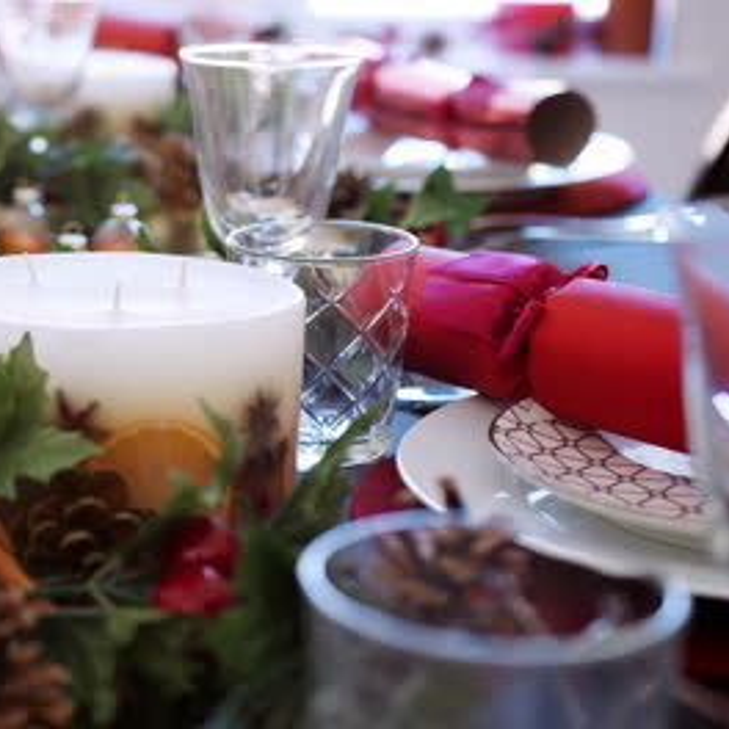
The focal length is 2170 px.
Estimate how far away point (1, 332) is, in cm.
77.0
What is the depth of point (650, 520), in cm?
77.8
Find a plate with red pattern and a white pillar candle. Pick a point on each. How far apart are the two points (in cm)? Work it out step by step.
Plate with red pattern: pixel (600, 473), depth ≈ 84.1 cm
White pillar candle: pixel (131, 349), depth ≈ 76.1 cm
Gap in the image plane ≈ 18.9 cm
Depth gap = 84.1 - 76.1 = 8.0 cm
Total distance = √(gap in the image plane² + depth gap²) = √(18.9² + 8.0²) = 20.5 cm
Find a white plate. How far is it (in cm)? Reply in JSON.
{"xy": [473, 164], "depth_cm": 140.1}
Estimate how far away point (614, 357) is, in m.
0.857
